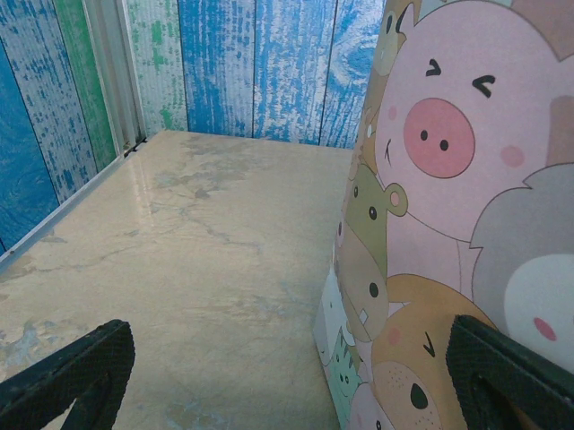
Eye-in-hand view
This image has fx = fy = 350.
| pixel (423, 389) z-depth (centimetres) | 11.4 |
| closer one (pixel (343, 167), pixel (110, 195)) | pixel (110, 195) |
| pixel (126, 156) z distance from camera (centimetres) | 46.1 |
